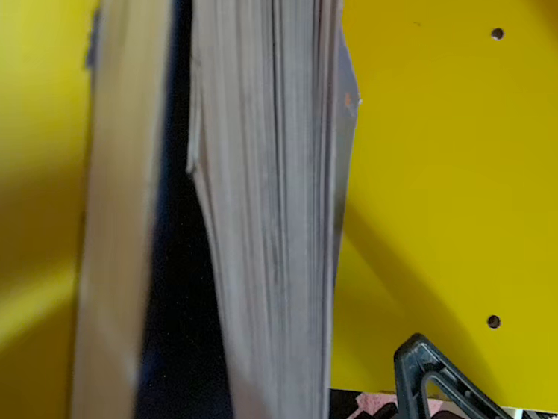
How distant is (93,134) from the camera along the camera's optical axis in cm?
7.5

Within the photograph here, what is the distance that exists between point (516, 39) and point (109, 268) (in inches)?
9.23

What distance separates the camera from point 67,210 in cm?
7.1

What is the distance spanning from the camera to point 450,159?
0.820 feet

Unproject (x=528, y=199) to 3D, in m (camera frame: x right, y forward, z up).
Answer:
(0.120, 0.241, 0.005)

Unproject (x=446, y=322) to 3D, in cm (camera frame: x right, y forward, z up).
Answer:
(8.2, 24.8, -5.2)

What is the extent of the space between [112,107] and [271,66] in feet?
0.079

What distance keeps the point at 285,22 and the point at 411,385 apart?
0.156 metres

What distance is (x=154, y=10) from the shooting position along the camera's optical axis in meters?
0.074

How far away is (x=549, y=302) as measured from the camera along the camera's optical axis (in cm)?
23.7

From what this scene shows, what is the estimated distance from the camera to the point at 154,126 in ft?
0.240

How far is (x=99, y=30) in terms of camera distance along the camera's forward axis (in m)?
0.075

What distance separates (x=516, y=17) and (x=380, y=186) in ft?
0.327

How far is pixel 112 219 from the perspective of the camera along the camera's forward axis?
74mm

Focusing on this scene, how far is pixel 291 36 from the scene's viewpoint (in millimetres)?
73

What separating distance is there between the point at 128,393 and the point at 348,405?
24.4 cm

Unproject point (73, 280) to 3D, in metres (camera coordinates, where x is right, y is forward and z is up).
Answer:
(-0.030, 0.073, -0.010)
